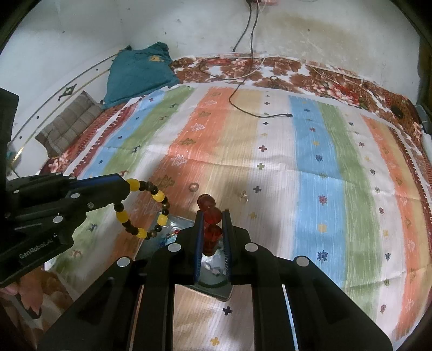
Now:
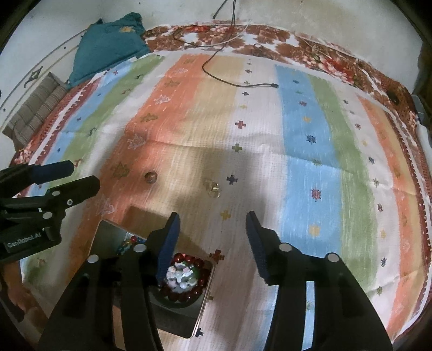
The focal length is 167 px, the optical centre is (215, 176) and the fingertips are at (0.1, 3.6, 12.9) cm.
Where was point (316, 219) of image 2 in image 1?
[323, 220]
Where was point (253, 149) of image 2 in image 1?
[273, 166]
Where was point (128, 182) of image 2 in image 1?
[174, 191]
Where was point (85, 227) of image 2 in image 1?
[132, 224]
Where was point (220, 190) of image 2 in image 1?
[248, 197]
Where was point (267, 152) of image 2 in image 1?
[283, 169]
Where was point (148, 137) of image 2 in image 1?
[189, 156]
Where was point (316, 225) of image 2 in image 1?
[324, 224]
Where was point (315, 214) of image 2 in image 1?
[322, 216]
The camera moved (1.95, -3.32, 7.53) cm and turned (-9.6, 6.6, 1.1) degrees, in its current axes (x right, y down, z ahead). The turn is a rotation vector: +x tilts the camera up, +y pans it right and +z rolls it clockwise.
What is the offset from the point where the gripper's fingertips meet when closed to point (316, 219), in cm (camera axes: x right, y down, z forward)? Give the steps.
Same point in image 1: (323, 220)
Lens distortion: large, but it mostly cancels out here
Corrected for the turn = (323, 220) rotated by (9.6, -6.6, -1.1) degrees = (296, 188)
Parallax in y = 188 − 219 = -31 px
Pixels from centre = 188 − 176 = 12 px
Depth = (focal length × move down − pixels from centre × move ahead) ÷ parallax = (167 × (-3.32) − 12 × 7.53) ÷ (-31) = (-554.44 − 90.36) ÷ (-31) = -644.8 ÷ (-31) = 20.8 cm
Right of the camera ≈ 14.9 cm
Down from the camera ≈ 6.4 cm
From the fingertips = (right, down, depth) − fingertips = (14.9, 6.4, 20.8) − (0.1, 3.6, 12.9) = (14.8, 2.8, 7.9) cm
Between the fingers? no
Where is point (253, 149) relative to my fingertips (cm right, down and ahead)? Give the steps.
Same point in image 1: (273, 166)
Lens distortion: too large to triangulate
Estimated depth ≈ 26.8 cm
Right of the camera ≈ 6.3 cm
Down from the camera ≈ -4.6 cm
From the fingertips = (right, down, depth) − fingertips = (6.3, -4.6, 26.8) − (0.1, 3.6, 12.9) = (6.2, -8.2, 13.9) cm
Between the fingers? no
